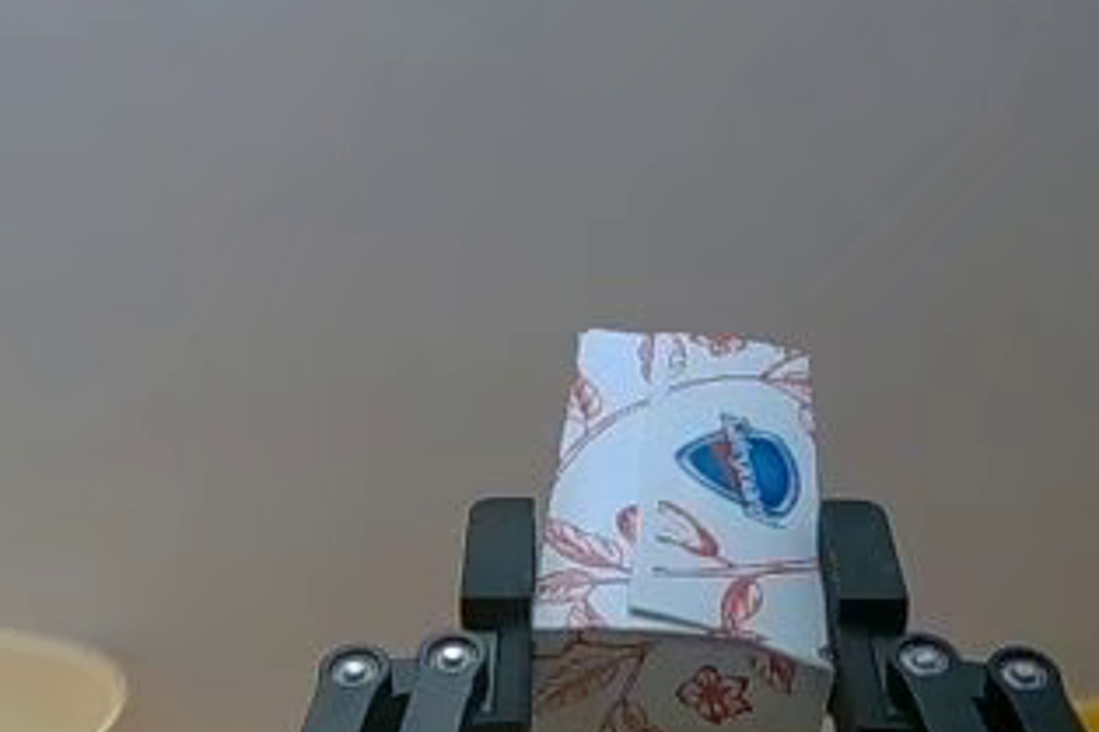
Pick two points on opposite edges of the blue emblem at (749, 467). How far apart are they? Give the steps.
Physical size ≈ 1.5 cm
Edges: (701, 435), (797, 499)
Size in the image = √((797 − 701)² + (499 − 435)²) = 115 px
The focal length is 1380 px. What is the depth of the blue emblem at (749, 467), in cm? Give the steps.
Depth = focal length × physical size / size in the image = 1380 × 1.5 / 115 = 18.0 cm
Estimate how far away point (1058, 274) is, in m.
0.386
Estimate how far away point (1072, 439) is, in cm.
39.4
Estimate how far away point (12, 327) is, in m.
0.468
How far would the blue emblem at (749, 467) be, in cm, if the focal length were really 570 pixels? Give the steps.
Depth = focal length × physical size / size in the image = 570 × 1.5 / 115 = 7.4 cm
